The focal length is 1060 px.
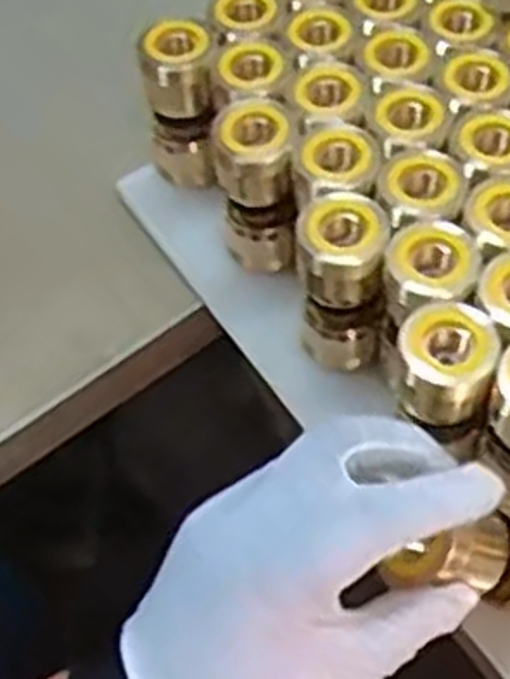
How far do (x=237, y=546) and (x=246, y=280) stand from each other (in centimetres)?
21.7

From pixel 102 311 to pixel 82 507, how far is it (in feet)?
2.259

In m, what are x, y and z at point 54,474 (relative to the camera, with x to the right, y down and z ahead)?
(-0.215, 0.144, 1.159)

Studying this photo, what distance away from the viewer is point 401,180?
0.474 meters

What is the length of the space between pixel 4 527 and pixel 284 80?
0.785 metres

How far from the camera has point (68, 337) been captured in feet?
1.762

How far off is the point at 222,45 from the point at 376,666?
0.309 metres

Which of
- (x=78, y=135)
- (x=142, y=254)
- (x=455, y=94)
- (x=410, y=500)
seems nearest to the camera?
(x=410, y=500)

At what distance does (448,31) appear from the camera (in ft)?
1.748

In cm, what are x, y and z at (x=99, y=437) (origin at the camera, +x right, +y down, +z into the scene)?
(-16.7, 10.6, 115.9)

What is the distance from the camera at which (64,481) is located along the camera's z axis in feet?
3.840

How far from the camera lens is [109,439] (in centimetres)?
116.5

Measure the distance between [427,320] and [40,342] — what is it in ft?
0.685

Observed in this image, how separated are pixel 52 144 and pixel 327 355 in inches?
9.93

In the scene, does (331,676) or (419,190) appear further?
(419,190)

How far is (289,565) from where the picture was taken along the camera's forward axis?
1.194 feet

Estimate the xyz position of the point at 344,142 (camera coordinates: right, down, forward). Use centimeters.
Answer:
(4.1, -9.0, 47.7)

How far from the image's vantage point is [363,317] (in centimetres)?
49.6

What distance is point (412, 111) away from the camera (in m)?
0.493

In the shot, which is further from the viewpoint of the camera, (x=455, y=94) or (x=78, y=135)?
(x=78, y=135)

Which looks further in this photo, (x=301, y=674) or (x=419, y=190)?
(x=419, y=190)

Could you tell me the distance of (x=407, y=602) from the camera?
379mm

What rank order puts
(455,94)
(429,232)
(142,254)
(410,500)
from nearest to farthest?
(410,500) < (429,232) < (455,94) < (142,254)
